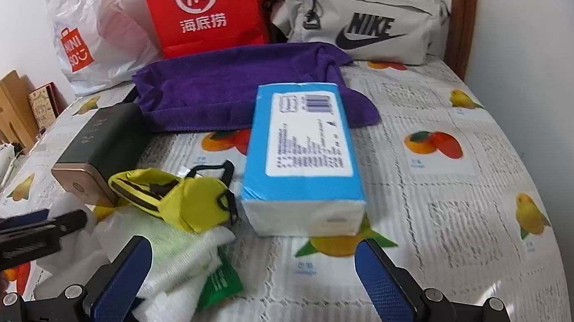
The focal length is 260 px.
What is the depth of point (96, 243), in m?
0.181
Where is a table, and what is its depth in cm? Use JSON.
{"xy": [455, 176], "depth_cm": 21.9}
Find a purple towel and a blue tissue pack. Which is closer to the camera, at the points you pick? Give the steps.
Purple towel: pixel (239, 85), depth: about 39.9 cm
Blue tissue pack: pixel (302, 155), depth: about 19.3 cm
Depths: 19.3 < 39.9
Closer: blue tissue pack
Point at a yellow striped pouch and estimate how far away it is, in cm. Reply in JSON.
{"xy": [173, 197], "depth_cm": 16.1}
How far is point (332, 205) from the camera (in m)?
0.169
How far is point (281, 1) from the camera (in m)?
0.435
